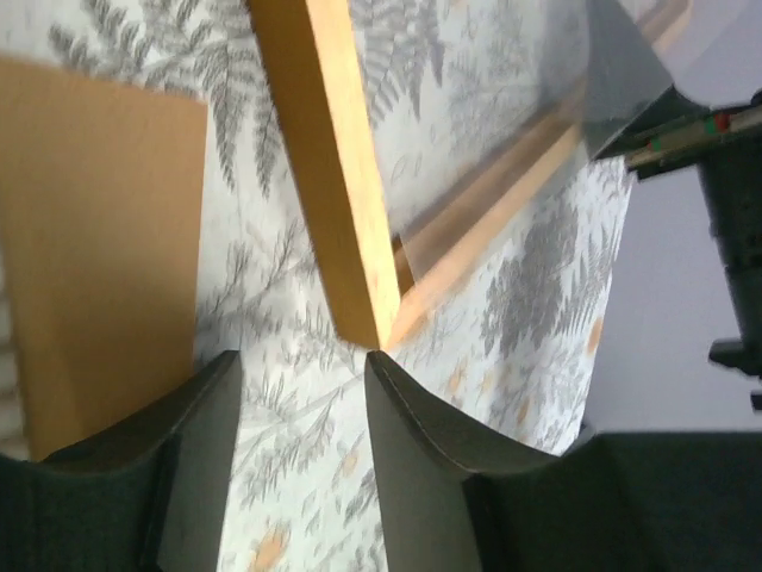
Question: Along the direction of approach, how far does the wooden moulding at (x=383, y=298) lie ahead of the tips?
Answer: About 2.4cm.

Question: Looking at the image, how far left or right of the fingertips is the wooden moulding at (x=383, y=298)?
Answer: Looks like 2.6cm to the right.

